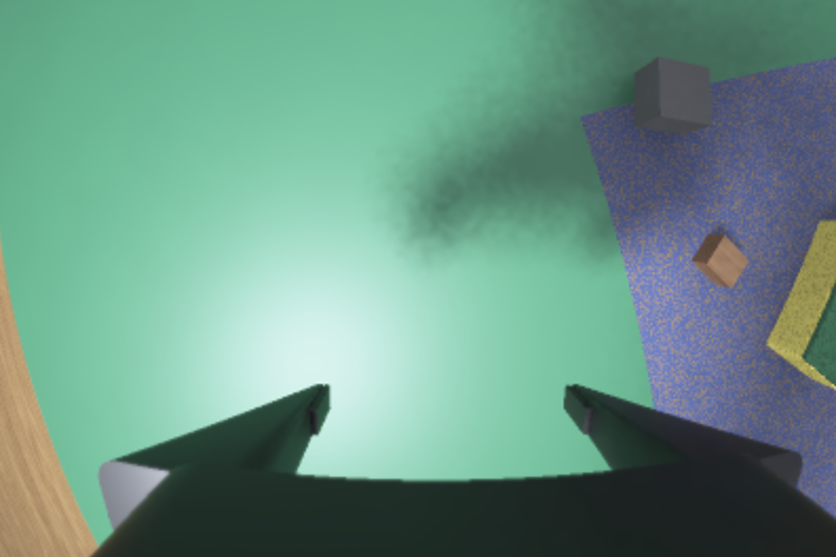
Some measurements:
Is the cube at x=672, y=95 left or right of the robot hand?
Right for the cube at x=672, y=95.
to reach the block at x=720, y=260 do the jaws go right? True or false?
True.
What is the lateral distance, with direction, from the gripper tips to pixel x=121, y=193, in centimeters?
Roughly 17.8 cm left for pixel x=121, y=193.
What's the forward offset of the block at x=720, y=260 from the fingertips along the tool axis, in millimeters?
Estimated 81 mm.
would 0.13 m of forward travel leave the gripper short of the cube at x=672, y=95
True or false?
False.
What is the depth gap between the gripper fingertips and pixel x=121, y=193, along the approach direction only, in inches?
Roughly 4.1 in.
